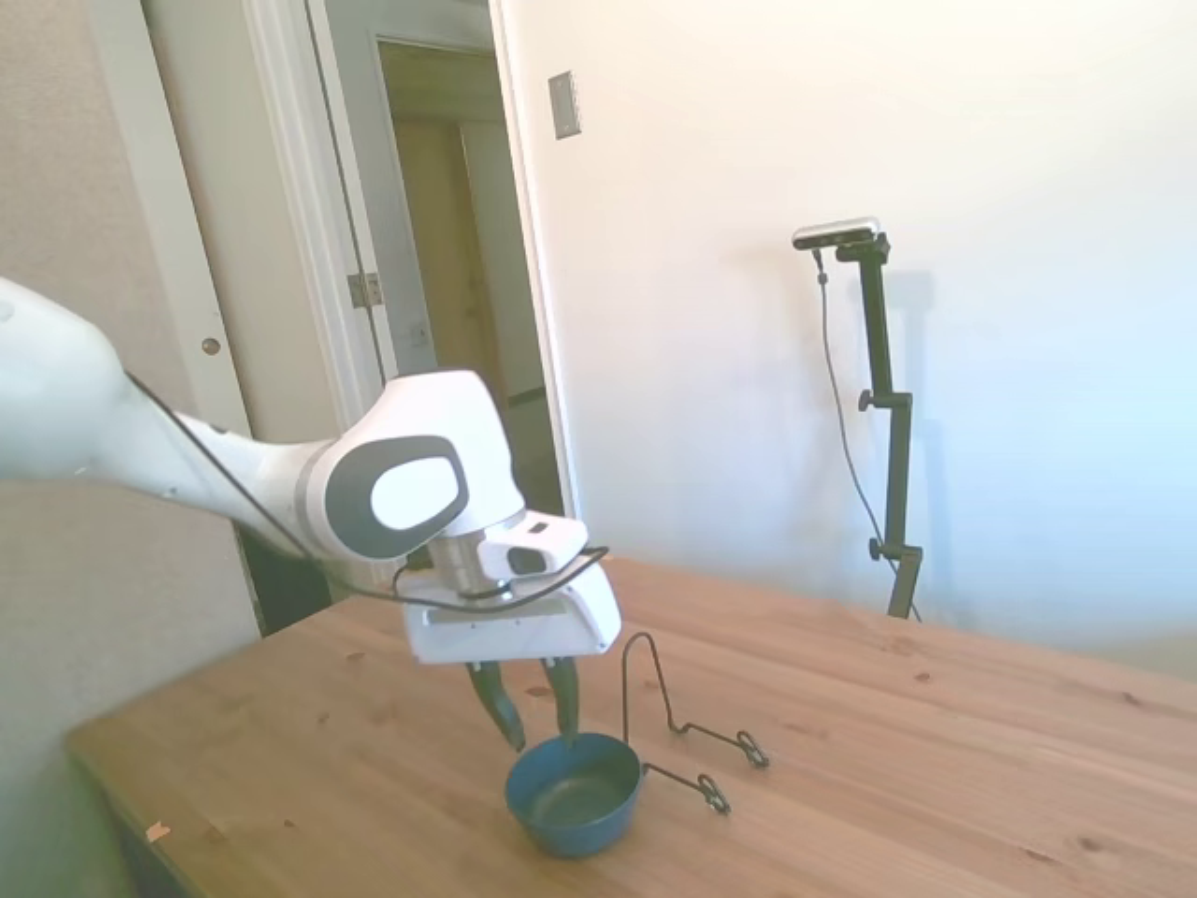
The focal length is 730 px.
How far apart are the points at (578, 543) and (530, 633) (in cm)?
8.9
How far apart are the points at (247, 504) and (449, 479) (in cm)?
16.3
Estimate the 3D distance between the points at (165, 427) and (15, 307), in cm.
15.3
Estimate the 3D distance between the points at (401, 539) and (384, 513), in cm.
2.3
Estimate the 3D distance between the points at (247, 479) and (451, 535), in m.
0.161
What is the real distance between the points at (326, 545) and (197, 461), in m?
0.116
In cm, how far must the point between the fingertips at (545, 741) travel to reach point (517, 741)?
2.6
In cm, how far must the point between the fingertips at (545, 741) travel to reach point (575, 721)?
4.1
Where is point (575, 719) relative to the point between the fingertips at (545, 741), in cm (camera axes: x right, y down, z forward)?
2.8, -2.7, -1.7
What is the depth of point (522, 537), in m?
0.589
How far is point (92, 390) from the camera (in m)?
0.400
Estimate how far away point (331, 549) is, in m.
0.524
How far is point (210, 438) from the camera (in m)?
0.544
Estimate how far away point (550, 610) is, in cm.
60.2
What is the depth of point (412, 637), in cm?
66.4
